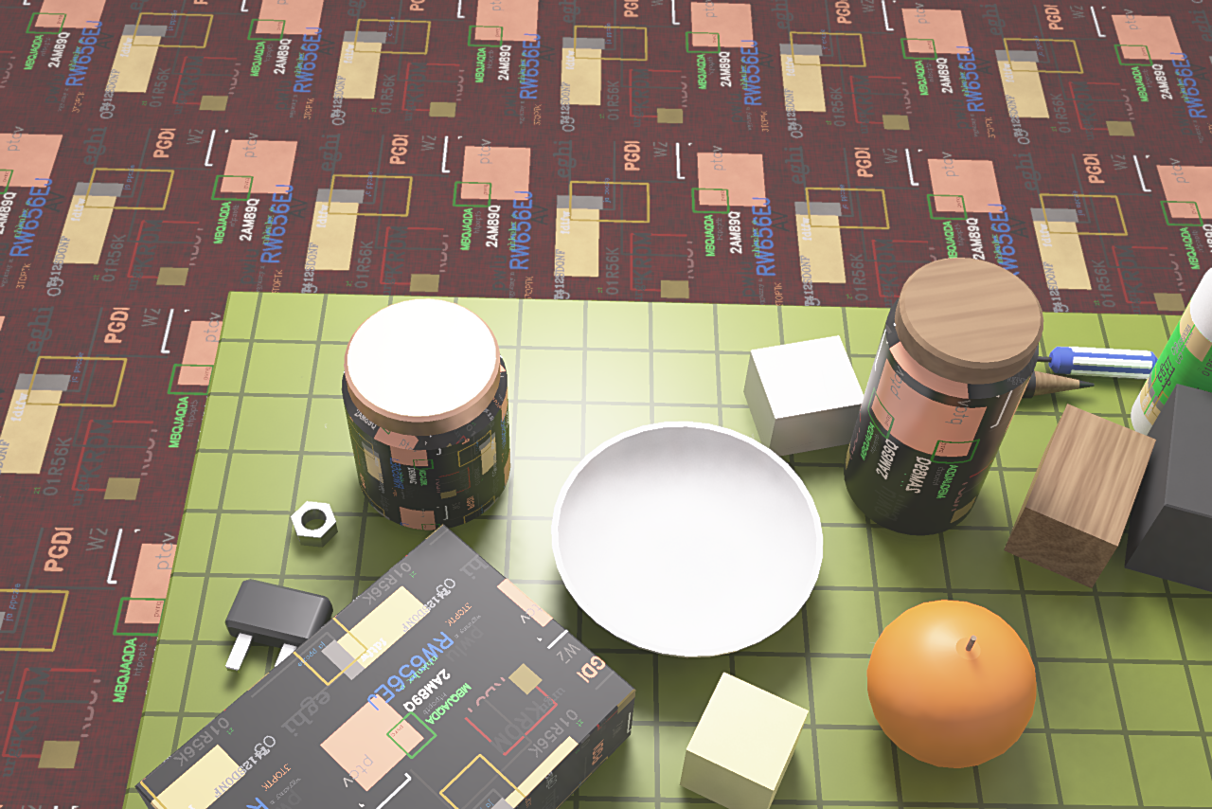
If I drew a straight line from the jar at [427, 413] to the block at [1080, 496], how long would it be (mm)? Roughly is fine.
316 mm
Depth estimate for the plug at [273, 619], please. (in mm) Roughly is fine.
685 mm
Now determine: point [221, 29] or point [809, 509], which is farther from the camera?
Point [221, 29]
quick q: the block at [1080, 496] under 2000 mm from the cam?
Yes
how about the cube at [741, 746], is it farther than 1000 mm from the camera
No
In three-dimensional space, how far apart are the cube at [741, 746] and the plug at [273, 619] (mm)? Roughly is fine.
226 mm
Does point [292, 70] or point [934, 676] sit farther from the camera?
Point [292, 70]
